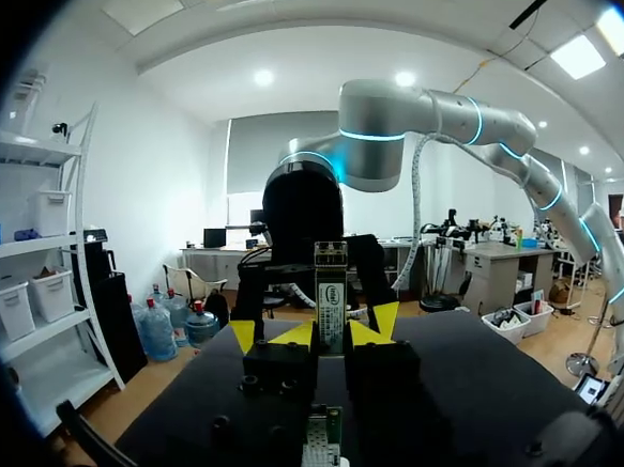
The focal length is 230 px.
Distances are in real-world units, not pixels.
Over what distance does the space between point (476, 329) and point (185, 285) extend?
2.04 metres

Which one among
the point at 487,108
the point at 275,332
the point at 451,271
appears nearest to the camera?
the point at 487,108

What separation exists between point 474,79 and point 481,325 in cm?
244.3

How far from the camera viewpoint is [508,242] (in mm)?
2026

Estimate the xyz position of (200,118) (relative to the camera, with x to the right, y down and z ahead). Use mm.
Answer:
(-1587, -1604, 2575)

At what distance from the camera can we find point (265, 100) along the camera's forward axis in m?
2.47

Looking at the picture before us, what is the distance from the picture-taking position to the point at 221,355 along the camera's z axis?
39.8cm

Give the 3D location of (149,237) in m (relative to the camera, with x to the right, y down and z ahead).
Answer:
(-1.646, 0.036, 1.838)

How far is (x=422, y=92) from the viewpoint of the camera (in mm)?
258

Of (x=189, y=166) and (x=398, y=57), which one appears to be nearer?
(x=398, y=57)

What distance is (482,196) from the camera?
2.46 m

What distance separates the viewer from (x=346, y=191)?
2.82 meters

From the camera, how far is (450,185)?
256.3 cm

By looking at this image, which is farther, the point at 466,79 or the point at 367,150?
the point at 466,79

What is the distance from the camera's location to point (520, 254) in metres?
1.32

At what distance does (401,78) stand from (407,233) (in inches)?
75.35

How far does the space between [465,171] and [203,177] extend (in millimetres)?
3652

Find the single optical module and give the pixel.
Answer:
(330, 297)
